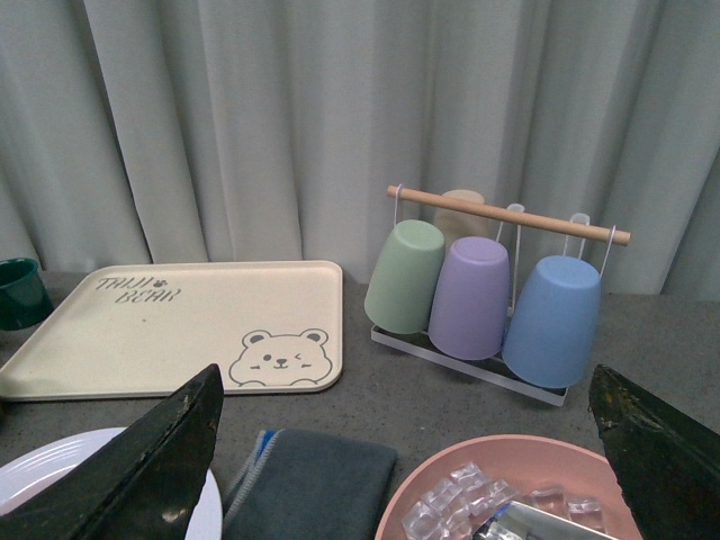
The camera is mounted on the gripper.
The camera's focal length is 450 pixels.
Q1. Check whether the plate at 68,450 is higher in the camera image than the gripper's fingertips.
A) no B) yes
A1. A

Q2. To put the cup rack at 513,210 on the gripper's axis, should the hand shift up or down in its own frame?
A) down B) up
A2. A

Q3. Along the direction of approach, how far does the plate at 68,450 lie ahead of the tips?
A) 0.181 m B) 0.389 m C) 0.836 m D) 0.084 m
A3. A

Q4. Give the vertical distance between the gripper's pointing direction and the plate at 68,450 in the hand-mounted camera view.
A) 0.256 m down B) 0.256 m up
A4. A

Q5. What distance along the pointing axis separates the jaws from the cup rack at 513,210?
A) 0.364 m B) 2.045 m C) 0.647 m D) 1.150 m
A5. A

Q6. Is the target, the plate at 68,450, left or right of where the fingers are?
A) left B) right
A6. A

